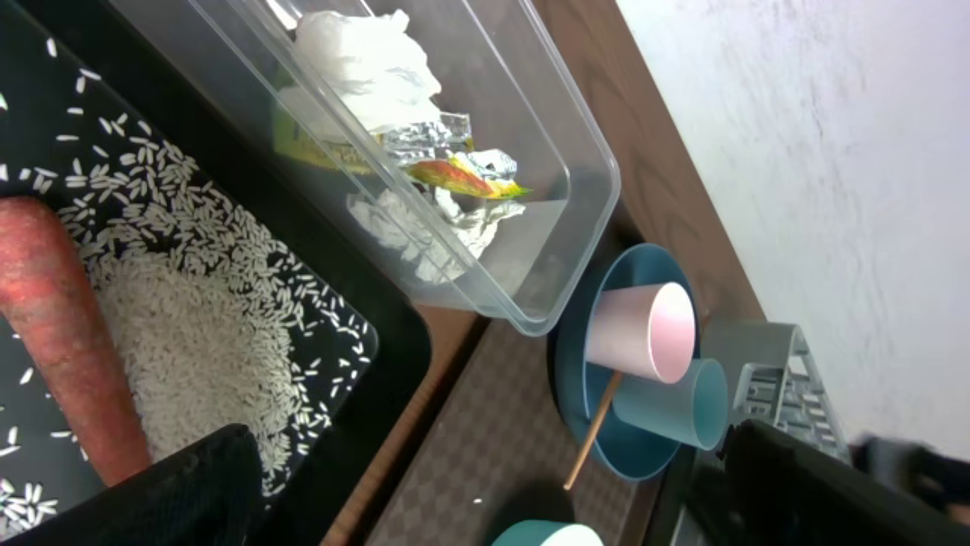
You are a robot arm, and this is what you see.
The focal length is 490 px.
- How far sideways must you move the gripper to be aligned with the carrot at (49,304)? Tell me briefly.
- Maybe 0.156 m to the left.
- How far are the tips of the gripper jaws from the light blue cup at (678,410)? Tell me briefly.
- Something like 0.348 m.
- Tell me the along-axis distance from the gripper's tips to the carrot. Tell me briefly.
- About 0.080 m.
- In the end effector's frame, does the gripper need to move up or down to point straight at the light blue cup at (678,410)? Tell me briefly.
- You'd move down.
